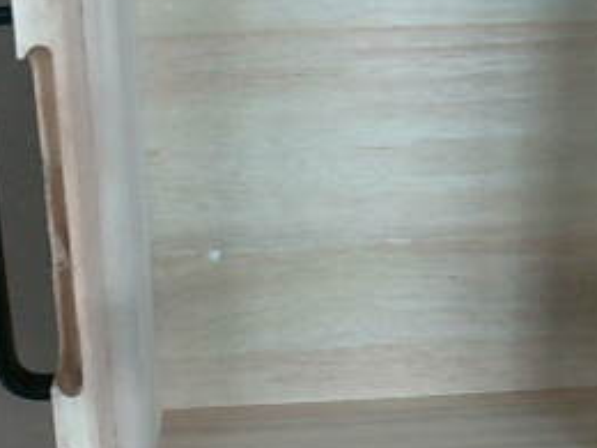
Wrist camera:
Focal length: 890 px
What's the depth of the spot at pixel (76,143) in this frame in inches? In this image, the depth of the spot at pixel (76,143) is roughly 12.2 in.
From the spot at pixel (212,361), how far is the spot at pixel (233,336) in inches? Taking depth into account, the spot at pixel (212,361) and the spot at pixel (233,336) are 0.7 in apart.
How far away from the viewer does the spot at pixel (132,290) sit in inches? The spot at pixel (132,290) lies at roughly 14.3 in from the camera.
Need depth of the spot at pixel (205,97) from the camera. (in inches) The scene depth at the spot at pixel (205,97) is 15.9 in.
i need the depth for the spot at pixel (233,336)
(in inches) The spot at pixel (233,336) sits 17.4 in from the camera.
How much distance separates the camera from the spot at pixel (212,361) in inches? The distance from the camera to the spot at pixel (212,361) comes out to 17.5 in.
What is the distance between the camera and the spot at pixel (336,279) in inches? Judging by eye, the spot at pixel (336,279) is 17.2 in from the camera.
